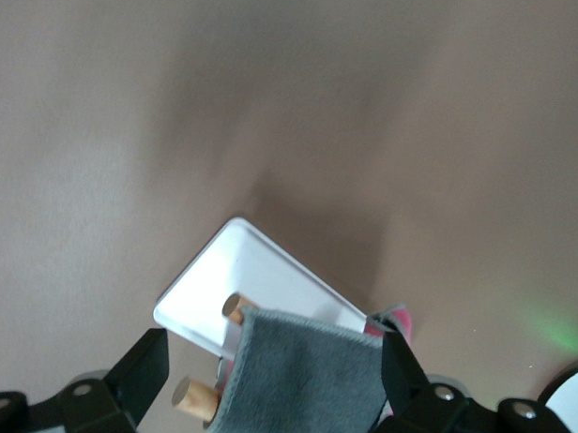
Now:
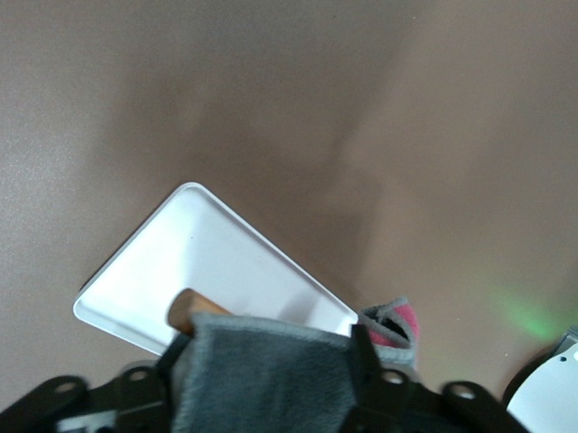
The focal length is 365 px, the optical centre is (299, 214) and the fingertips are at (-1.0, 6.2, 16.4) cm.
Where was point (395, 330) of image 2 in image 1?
[391, 327]
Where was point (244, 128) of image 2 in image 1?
[274, 176]
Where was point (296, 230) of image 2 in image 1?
[319, 252]
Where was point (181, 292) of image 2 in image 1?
[231, 296]
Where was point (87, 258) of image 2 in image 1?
[161, 276]
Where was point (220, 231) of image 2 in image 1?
[259, 256]
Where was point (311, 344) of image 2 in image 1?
[332, 336]
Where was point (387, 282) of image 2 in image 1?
[402, 295]
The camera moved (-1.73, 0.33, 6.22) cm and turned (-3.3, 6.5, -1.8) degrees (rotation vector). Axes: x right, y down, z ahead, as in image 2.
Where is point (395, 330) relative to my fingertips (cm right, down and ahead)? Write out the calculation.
In image 1: (391, 327)
Lens distortion: small
Without the rotation = (391, 327) rotated by (3.3, -6.5, 1.8) degrees = (344, 304)
Disparity in x = 344 - 395 = -51 px
Pixels from centre = 344 - 299 = 45 px
Depth = (focal length × move right - pixels from centre × move ahead) / disparity = (365 × (-1.73) - 45 × 6.22) / (-51) = (-631.45 - 279.9) / (-51) = -911.35 / (-51) = 17.9 cm
Right of the camera = (x - centre x) × depth / focal length = (395 - 299) × 17.9 / 365 = 4.7 cm
Down from the camera = (y - centre y) × depth / focal length = (330 - 214) × 17.9 / 365 = 5.7 cm
Offset = (right, down, depth) - fingertips = (4.7, 5.7, 17.9) - (-1.0, 6.2, 16.4) = (5.7, -0.5, 1.5) cm
Between the fingers? no
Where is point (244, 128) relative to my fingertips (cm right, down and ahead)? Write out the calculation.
In image 1: (274, 176)
Lens distortion: small
Without the rotation = (274, 176) rotated by (3.3, -6.5, 1.8) degrees = (233, 152)
Disparity in y = 152 - 128 = 24 px
Pixels from centre = 152 - 214 = -62 px
Depth = (focal length × move down - pixels from centre × move ahead) / disparity = (365 × 0.33 - (-62) × 6.22) / 24 = (120.45 - (-385.64)) / 24 = 506.09 / 24 = 21.1 cm
Right of the camera = (x - centre x) × depth / focal length = (244 - 299) × 21.1 / 365 = -3.2 cm
Down from the camera = (y - centre y) × depth / focal length = (128 - 214) × 21.1 / 365 = -5.0 cm
Offset = (right, down, depth) - fingertips = (-3.2, -5.0, 21.1) - (-1.0, 6.2, 16.4) = (-2.2, -11.2, 4.7) cm
Between the fingers? no
